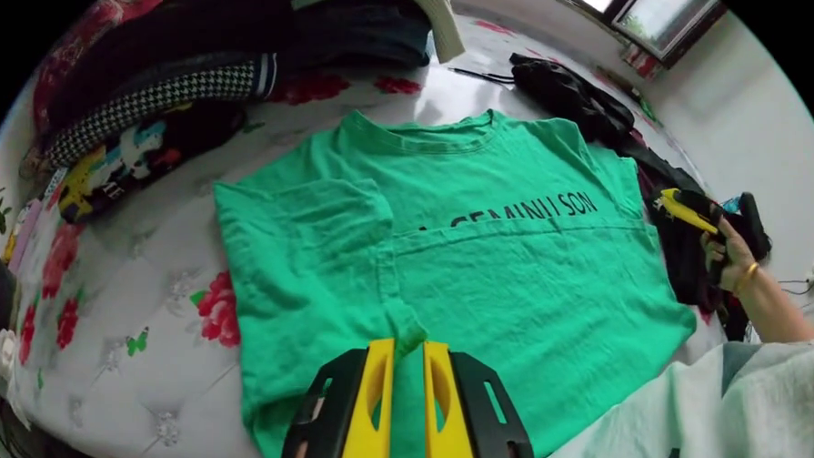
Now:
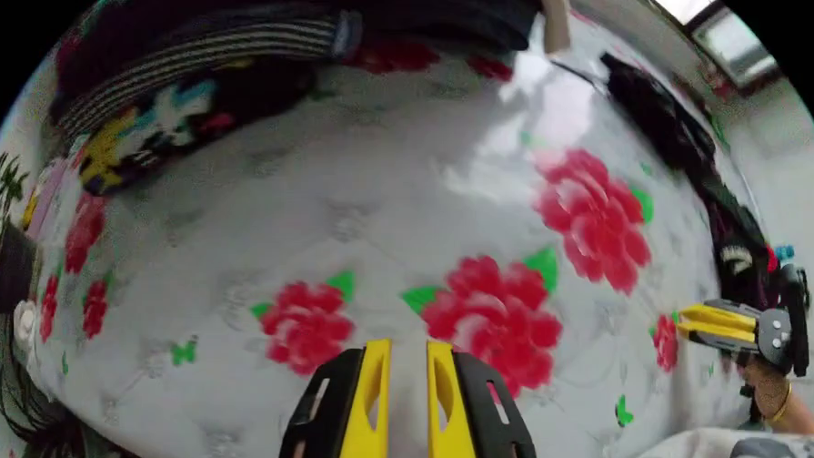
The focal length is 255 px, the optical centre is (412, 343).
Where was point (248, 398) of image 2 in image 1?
[186, 374]
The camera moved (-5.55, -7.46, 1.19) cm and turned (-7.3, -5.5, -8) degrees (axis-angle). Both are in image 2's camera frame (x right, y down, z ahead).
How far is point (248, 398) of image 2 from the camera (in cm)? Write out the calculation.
In image 1: (186, 374)
Lens distortion: too large to triangulate
Depth: about 20.1 cm
